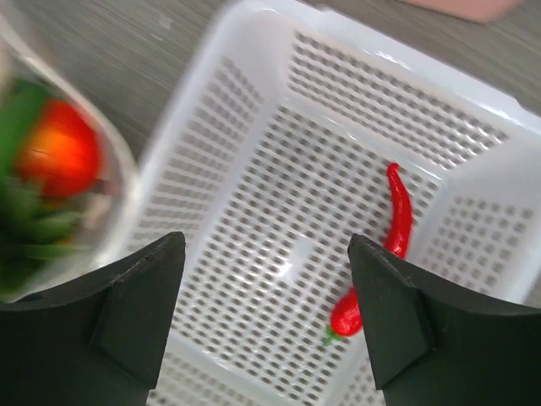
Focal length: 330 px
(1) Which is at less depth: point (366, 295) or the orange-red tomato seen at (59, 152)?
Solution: point (366, 295)
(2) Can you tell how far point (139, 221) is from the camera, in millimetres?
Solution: roughly 243 mm
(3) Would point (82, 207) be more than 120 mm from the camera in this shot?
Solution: yes
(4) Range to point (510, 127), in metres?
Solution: roughly 0.216 m
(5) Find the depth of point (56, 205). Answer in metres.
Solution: roughly 0.252 m
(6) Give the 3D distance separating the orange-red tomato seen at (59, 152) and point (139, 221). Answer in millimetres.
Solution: roughly 76 mm
